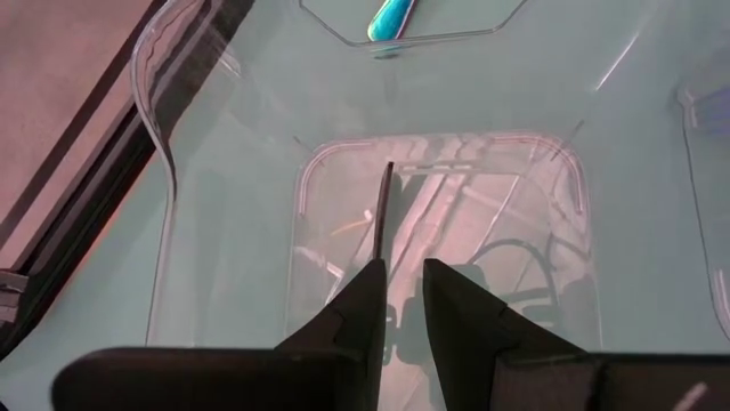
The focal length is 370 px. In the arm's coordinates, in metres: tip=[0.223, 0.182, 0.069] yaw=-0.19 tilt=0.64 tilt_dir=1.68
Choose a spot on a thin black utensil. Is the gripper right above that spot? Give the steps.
Thin black utensil: pixel (383, 211)
Going straight down, the gripper lands at: (423, 286)
Error right in the picture ≈ -0.019 m
Error up in the picture ≈ 0.038 m
Picture right, in the arm's axes = (cos(yaw), sin(yaw)) = (cos(-0.19), sin(-0.19)) = (0.982, -0.189)
Picture up, in the arm's axes = (-sin(yaw), cos(yaw)) = (0.189, 0.982)
Move = error right × picture right + error up × picture up = -0.019 × (0.982, -0.189) + 0.038 × (0.189, 0.982) = (-0.011, 0.041) m
Target = tip + move = (0.223, 0.182) + (-0.011, 0.041) = (0.212, 0.223) m
Length of the move = √((-0.011)² + 0.041²) = 0.042 m
Lined up (within 0.02 m)? 0.042 ≥ 0.02, so no
